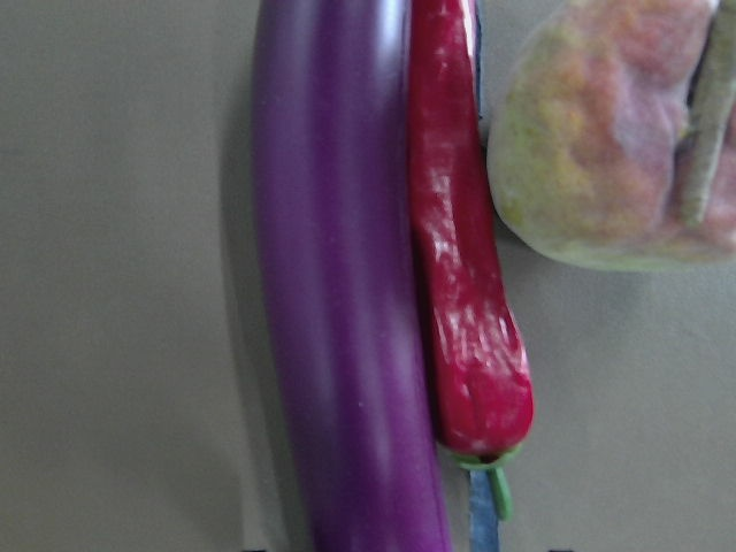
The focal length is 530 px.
Seen from the camera, the surface at (443, 209) lies at a depth of 147mm.
Seen from the camera, the surface at (722, 508) lies at a depth of 183mm.
Along the camera's viewing axis, the surface at (224, 459) is 160mm out.
The nearer to the camera, of the surface at (625, 357) and the surface at (24, 377), is the surface at (24, 377).
Measured from the camera, the surface at (554, 332) is 177mm away.
distance from the surface at (24, 377) to the surface at (625, 357) is roughly 188mm
